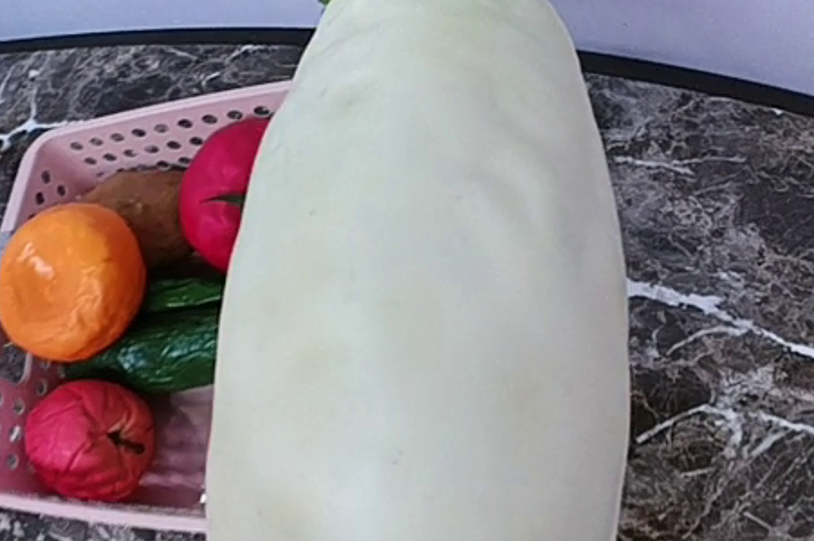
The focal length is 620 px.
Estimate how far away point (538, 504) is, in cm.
6.3
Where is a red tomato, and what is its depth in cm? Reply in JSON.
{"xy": [215, 184], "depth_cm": 27.8}
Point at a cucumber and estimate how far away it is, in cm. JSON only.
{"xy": [166, 356], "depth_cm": 28.7}
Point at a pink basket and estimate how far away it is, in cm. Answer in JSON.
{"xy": [74, 157], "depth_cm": 33.0}
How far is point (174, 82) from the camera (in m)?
0.43
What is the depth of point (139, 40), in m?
0.46
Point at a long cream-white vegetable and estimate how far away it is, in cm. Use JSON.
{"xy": [423, 403], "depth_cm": 6.4}
